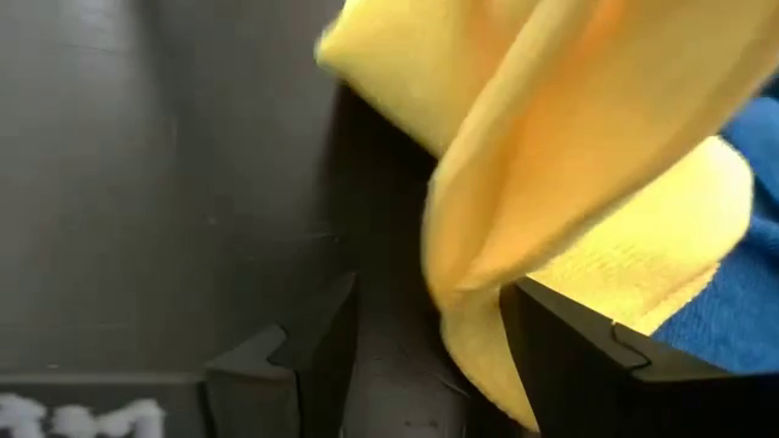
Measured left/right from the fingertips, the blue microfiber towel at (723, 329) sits 0.089 metres right.
